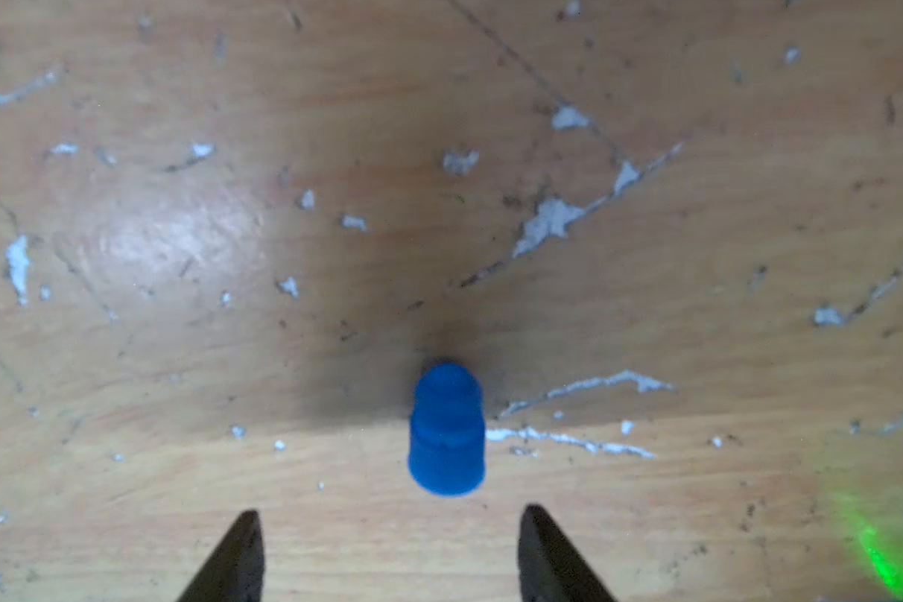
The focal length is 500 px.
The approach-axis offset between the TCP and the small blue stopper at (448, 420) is 0.3 in.
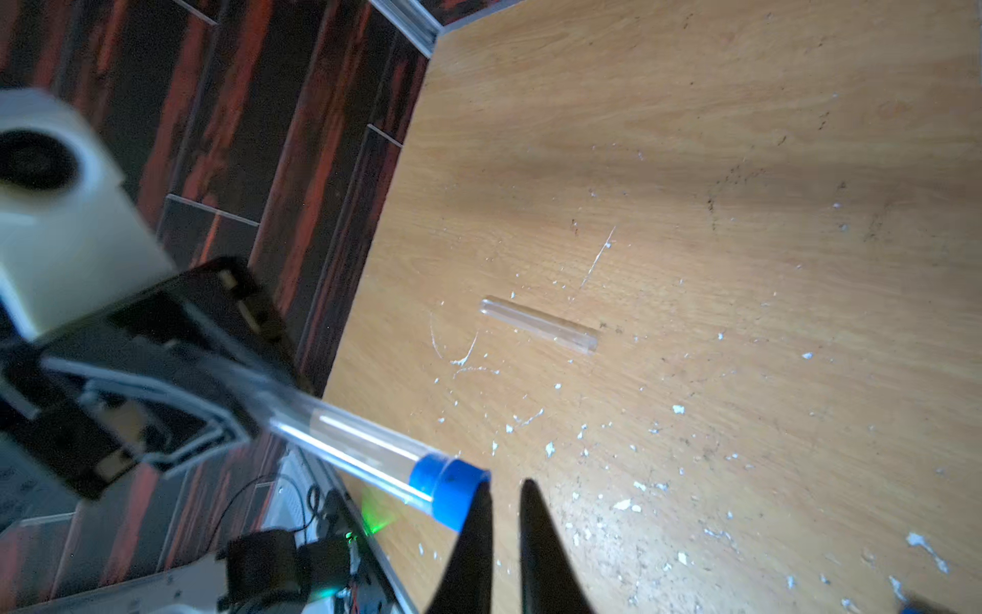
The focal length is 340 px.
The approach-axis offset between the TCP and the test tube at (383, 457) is 0.3 in.
